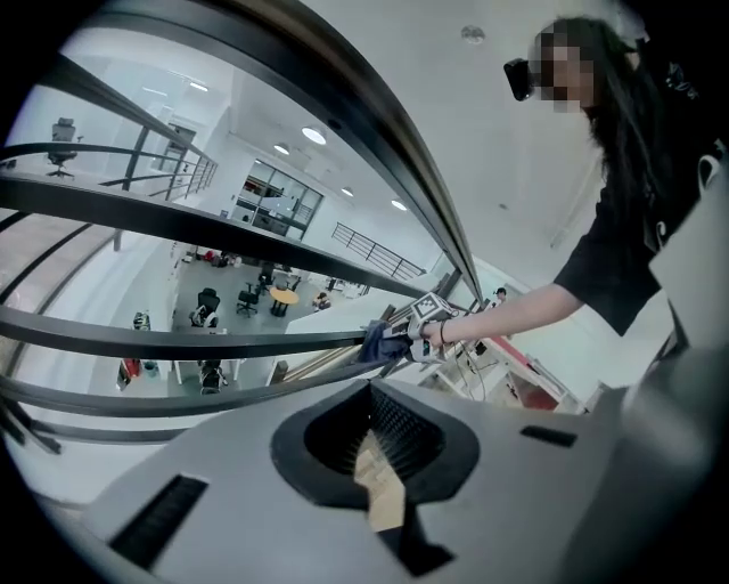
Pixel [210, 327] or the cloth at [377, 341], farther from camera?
pixel [210, 327]
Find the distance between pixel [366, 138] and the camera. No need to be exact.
0.2m
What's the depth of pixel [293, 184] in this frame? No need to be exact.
6.7m
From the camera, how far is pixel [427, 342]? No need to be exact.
0.4m
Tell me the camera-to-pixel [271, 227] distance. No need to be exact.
7.1m
